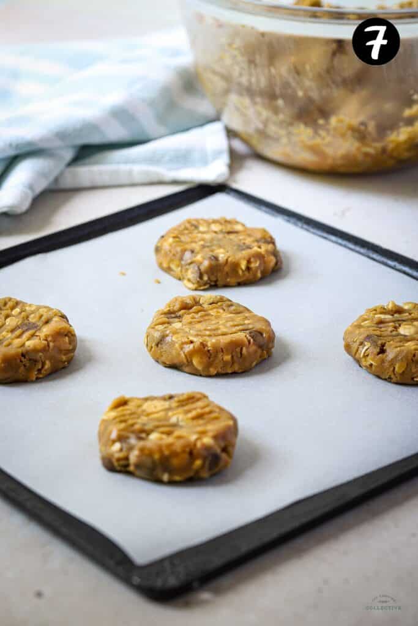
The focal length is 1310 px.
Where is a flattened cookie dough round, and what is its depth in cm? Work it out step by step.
Position in the image: (167, 436)
Edge pixels: (98, 436), (236, 438)
Size in pixels = √((236 − 98)² + (438 − 436)²) = 138 px
Physical size ≈ 7.3 cm
Depth = focal length × physical size / size in pixels = 1310 × 7.3 / 138 = 69.3 cm
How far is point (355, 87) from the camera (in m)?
0.935
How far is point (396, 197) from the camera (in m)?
1.015
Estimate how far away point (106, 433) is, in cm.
69.9
